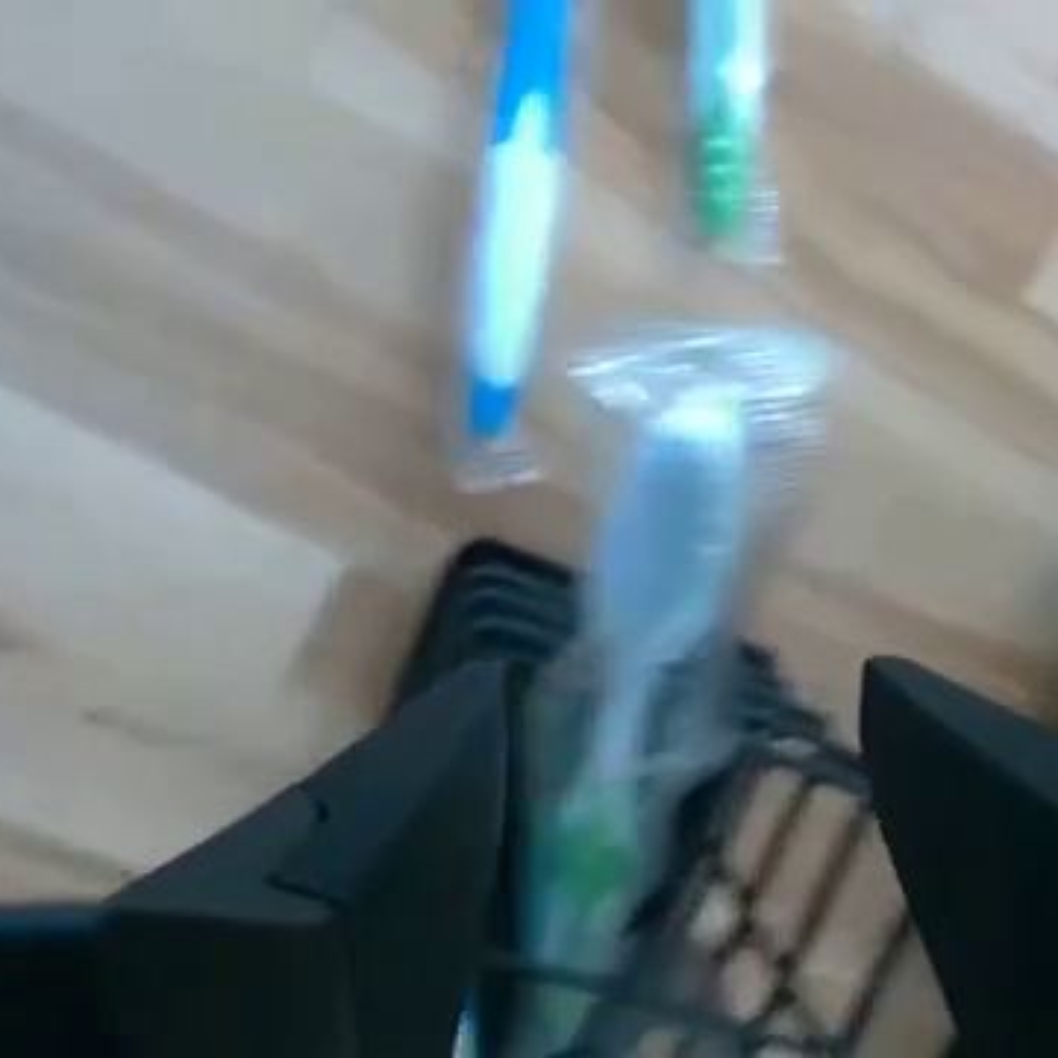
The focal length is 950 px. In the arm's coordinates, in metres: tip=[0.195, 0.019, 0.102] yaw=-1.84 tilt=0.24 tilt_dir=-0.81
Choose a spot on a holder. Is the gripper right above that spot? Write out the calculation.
Holder: pixel (506, 601)
Where the gripper would land: (593, 533)
Offset right in the image ≈ -0.021 m
Offset up in the image ≈ -0.014 m
Image right, in the arm's axes = (cos(yaw), sin(yaw)) = (cos(-1.84), sin(-1.84)) = (-0.266, -0.964)
Image up, in the arm's axes = (-sin(yaw), cos(yaw)) = (0.964, -0.266)
Move = offset right * image right + offset up * image up = -0.021 * (-0.266, -0.964) + (-0.014) * (0.964, -0.266) = (-0.008, 0.024) m
Target = tip + move = (0.195, 0.019) + (-0.008, 0.024) = (0.187, 0.043) m
Distance to move = sqrt((-0.008)^2 + 0.024^2) = 0.025 m
Lined up (within 0.02 m)? 0.025 >= 0.02, so no
